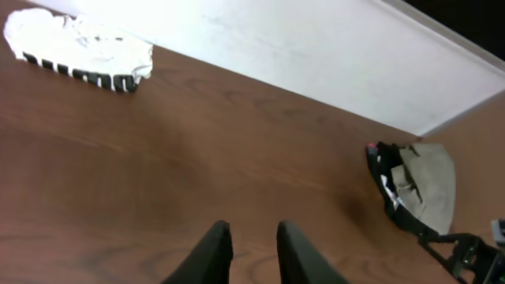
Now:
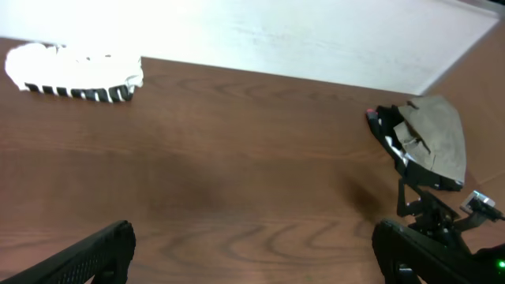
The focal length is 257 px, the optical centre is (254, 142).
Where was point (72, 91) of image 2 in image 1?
[74, 71]
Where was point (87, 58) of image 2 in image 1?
[96, 38]
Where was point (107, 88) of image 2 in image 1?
[112, 75]
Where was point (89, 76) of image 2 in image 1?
[94, 58]
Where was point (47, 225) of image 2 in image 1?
[22, 218]
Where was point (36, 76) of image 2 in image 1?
[38, 47]
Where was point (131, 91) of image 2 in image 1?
[136, 82]
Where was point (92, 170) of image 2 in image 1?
[82, 164]
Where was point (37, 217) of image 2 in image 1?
[12, 207]
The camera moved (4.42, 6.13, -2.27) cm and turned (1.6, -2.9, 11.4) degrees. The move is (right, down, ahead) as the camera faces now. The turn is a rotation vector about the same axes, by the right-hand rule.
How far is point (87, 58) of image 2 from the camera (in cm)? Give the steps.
Same point in image 1: (96, 38)
Lens distortion: small
Without the rotation = (96, 38) rotated by (-1.6, 2.9, -11.4) degrees = (99, 80)
Disparity in y = 80 - 58 = 22 px
Pixels from centre = 80 - 142 = -62 px
Depth = (focal length × move down - pixels from centre × move ahead) / disparity = (257 × 6.13 - (-62) × (-2.27)) / 22 = (1575.41 - 140.74) / 22 = 1434.67 / 22 = 65.2 cm
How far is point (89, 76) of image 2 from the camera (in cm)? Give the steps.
Same point in image 1: (94, 58)
Lens distortion: small
Without the rotation = (94, 58) rotated by (-1.6, 2.9, -11.4) degrees = (100, 99)
Disparity in y = 99 - 76 = 23 px
Pixels from centre = 99 - 142 = -43 px
Depth = (focal length × move down - pixels from centre × move ahead) / disparity = (257 × 6.13 - (-43) × (-2.27)) / 23 = (1575.41 - 97.61) / 23 = 1477.8 / 23 = 64.3 cm
